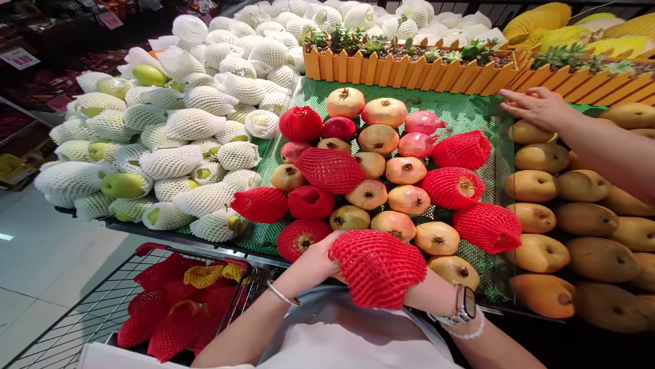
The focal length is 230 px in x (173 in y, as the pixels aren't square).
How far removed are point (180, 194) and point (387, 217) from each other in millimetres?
432

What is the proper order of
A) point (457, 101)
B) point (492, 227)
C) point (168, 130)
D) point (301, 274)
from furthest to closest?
point (457, 101) > point (168, 130) > point (492, 227) > point (301, 274)

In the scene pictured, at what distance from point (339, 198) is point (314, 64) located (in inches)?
18.57

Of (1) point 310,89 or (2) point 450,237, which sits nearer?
(2) point 450,237

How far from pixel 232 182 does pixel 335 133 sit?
0.275 metres

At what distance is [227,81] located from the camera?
0.529 metres

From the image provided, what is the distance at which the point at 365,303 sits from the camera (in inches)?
11.06

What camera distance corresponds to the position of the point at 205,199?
48.1 cm

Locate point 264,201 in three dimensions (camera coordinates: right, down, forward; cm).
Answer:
(-11.3, 3.9, 41.1)

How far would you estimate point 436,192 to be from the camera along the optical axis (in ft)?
1.411

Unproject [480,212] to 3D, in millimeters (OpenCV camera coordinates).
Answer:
(270, 66, 400)

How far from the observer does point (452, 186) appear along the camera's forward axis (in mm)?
408

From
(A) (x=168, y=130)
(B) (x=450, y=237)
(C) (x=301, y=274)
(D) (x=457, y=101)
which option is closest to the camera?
(C) (x=301, y=274)

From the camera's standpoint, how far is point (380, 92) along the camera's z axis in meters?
0.600

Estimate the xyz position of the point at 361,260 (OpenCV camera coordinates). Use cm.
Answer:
(4.0, 11.8, 27.1)

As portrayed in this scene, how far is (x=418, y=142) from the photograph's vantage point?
0.474 meters

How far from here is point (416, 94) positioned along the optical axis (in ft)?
1.931

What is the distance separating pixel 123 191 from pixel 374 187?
0.518 m

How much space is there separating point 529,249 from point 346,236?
0.346 metres

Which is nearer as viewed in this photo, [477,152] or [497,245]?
[497,245]

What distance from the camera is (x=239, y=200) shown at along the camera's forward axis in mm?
409

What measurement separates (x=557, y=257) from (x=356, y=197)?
0.370 m

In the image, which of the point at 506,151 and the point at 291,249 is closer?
the point at 291,249
